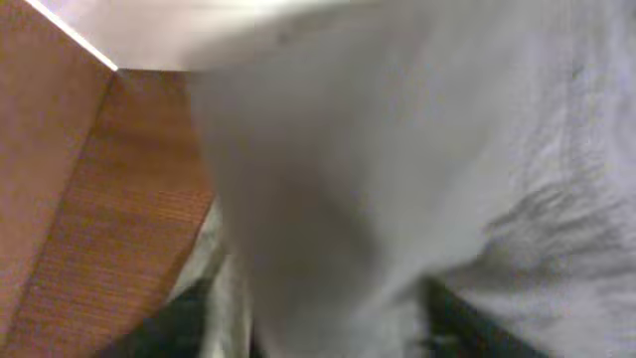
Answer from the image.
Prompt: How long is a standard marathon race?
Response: A standard marathon is about 42.2 kilometres long.

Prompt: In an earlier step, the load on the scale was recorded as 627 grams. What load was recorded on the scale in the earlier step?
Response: 627 grams

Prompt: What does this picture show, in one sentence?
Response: It is a blurry close-up of wrinkled grey fabric filling the middle and right, with a brown wood-like surface on the left and something pale at the top.

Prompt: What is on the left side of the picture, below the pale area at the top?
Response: It is a brown surface that looks like wood.

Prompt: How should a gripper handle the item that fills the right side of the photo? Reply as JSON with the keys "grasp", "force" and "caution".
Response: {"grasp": "pinch a raised fold or an edge", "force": "gentle but firm enough to stop slipping", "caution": "lift slowly so it does not snag or bunch up"}

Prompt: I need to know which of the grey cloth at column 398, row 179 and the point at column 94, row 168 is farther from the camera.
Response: The point at column 94, row 168

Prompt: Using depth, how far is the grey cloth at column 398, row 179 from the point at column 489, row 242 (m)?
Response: 0.085 metres

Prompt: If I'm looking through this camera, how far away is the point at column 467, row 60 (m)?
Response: 0.270 metres

